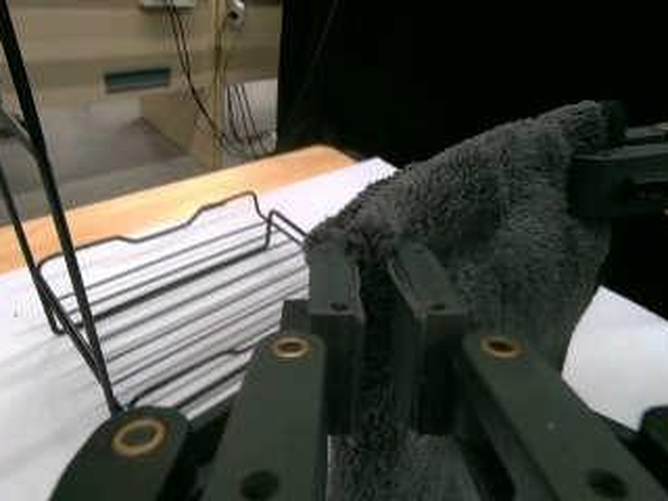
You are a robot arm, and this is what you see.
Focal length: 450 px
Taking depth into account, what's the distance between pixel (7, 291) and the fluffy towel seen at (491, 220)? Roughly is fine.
About 15 inches.
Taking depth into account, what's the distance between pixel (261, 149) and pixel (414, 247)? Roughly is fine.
About 74 inches.
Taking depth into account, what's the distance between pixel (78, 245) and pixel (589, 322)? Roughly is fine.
About 20 inches.
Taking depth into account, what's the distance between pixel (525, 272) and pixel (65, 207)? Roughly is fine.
About 62 inches.
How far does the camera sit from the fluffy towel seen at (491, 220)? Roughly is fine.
Approximately 6 inches.
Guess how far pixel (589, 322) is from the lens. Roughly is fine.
17 inches.
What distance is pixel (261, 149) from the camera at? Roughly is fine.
Close to 75 inches.
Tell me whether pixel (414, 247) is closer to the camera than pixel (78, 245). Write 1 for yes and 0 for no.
1
